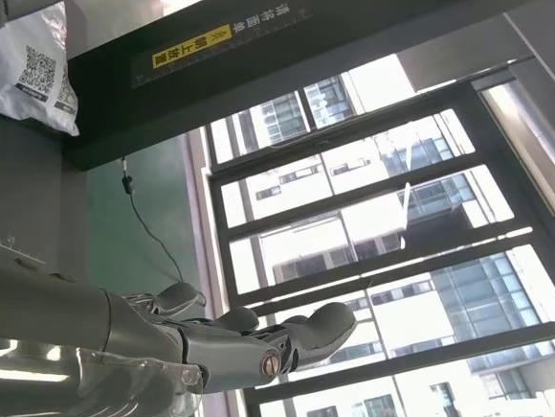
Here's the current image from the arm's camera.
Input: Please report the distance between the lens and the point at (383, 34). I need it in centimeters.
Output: Approx. 40.2 centimeters
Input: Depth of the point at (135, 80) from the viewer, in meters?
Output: Approx. 0.458 meters
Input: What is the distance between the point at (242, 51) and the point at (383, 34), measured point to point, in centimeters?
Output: Approx. 14.1 centimeters
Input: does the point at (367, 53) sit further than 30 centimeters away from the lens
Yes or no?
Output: Yes
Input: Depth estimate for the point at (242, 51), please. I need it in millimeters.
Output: Approx. 433 millimeters
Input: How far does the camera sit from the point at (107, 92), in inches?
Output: Approx. 18.2 inches
